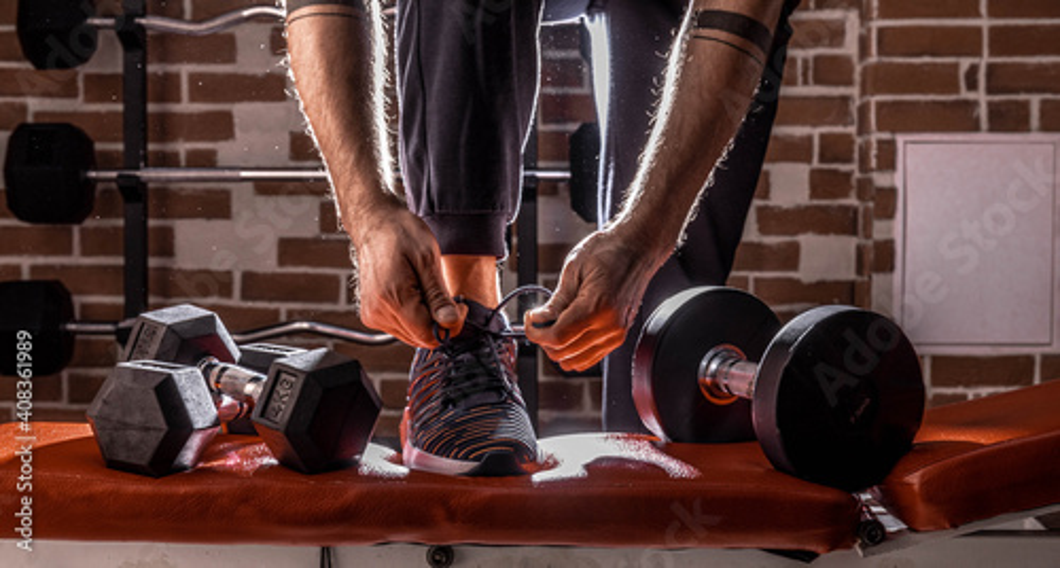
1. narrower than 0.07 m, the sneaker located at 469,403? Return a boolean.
false
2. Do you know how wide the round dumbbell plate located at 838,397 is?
Maybe 0.137 m.
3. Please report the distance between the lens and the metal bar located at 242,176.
Around 1.909 m.
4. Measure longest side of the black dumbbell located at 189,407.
Estimated 0.236 m.
